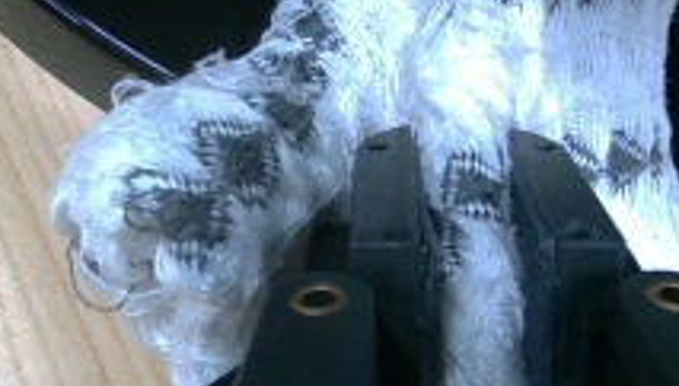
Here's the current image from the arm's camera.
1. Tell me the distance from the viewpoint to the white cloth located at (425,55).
0.093 metres
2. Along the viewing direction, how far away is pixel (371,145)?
0.088 metres
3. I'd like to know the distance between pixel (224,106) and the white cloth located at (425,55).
0.028 metres
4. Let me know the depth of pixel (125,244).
0.074 metres
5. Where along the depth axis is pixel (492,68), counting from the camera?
0.092 metres
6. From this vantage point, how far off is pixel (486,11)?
0.094 metres
